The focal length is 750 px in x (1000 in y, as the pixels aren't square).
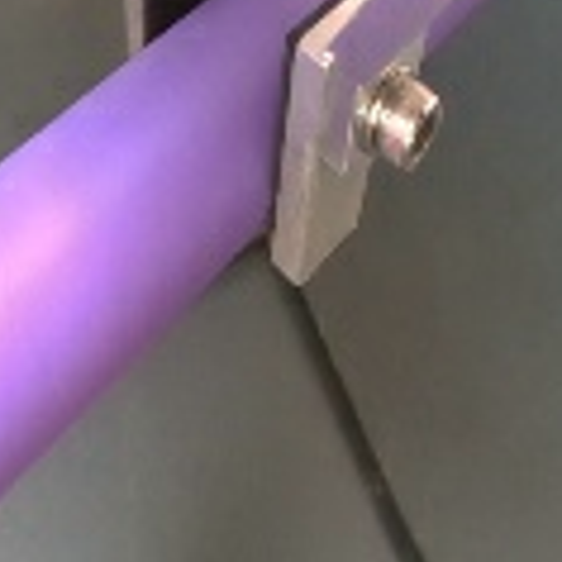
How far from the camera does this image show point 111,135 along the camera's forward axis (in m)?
0.129

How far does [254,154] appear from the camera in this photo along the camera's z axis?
143mm

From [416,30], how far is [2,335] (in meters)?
0.077

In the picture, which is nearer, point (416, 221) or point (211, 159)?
point (211, 159)

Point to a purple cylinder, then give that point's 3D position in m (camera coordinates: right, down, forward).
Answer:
(50,292), at (-0.037, 0.001, 0.116)

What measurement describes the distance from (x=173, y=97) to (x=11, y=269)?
1.55 inches

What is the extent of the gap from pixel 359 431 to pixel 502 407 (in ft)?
0.204

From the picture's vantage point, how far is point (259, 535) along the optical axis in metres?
0.291

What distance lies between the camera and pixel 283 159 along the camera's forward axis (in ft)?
0.449

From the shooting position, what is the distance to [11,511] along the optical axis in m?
0.282

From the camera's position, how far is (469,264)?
11.43 inches

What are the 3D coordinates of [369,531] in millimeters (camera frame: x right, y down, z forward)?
(34, 74, 298)

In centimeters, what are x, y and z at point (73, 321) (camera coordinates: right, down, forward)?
(-3.4, 0.5, 11.8)

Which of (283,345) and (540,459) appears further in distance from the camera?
(283,345)

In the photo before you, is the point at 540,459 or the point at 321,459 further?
the point at 321,459

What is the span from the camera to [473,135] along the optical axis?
296mm

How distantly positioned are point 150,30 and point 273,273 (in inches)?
7.61

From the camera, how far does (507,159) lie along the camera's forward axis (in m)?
0.288
